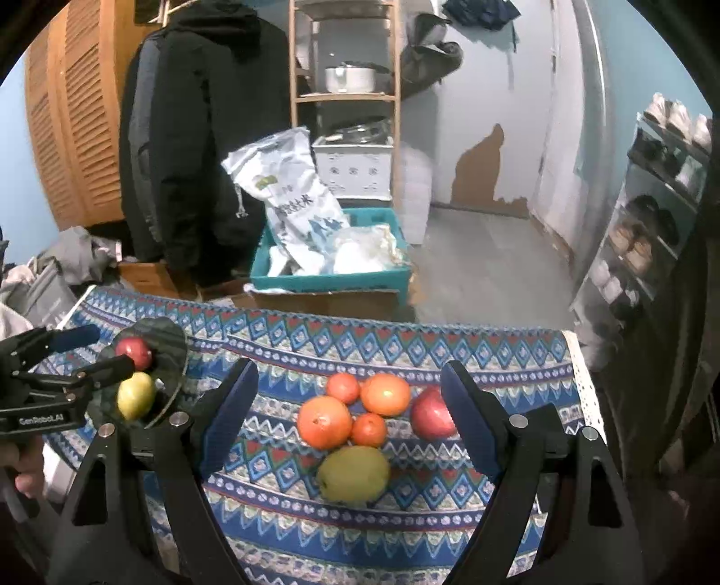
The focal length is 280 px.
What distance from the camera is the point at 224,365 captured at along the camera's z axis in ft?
1.224

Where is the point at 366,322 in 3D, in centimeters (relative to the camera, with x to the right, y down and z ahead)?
(2.9, 4.9, 43.6)

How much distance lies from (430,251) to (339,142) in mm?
687

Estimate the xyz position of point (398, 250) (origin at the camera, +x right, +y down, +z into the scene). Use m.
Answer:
(0.102, -0.083, 0.560)

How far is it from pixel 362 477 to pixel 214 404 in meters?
0.228

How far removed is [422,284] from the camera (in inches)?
42.51

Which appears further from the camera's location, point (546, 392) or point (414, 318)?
point (414, 318)

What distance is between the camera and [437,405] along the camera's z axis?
0.291 m

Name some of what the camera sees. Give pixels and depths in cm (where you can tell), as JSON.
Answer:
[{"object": "dark glass plate", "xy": [173, 356]}, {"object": "green pear", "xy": [353, 473], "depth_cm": 24.0}, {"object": "red apple", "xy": [133, 352], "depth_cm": 35.7}, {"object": "wooden shelf", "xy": [345, 97], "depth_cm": 62.2}, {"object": "yellow-green pear", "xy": [135, 396], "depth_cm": 29.8}]

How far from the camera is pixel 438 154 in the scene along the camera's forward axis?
138.9 cm

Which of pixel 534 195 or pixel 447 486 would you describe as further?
pixel 534 195

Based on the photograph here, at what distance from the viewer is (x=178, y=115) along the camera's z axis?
46.4cm

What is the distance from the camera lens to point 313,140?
0.859 metres

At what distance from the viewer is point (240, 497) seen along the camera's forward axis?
0.244 meters

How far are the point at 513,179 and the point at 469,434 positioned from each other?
1802 millimetres

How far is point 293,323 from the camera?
1.434 feet

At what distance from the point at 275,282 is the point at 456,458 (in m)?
0.475

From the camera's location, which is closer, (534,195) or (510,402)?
(510,402)
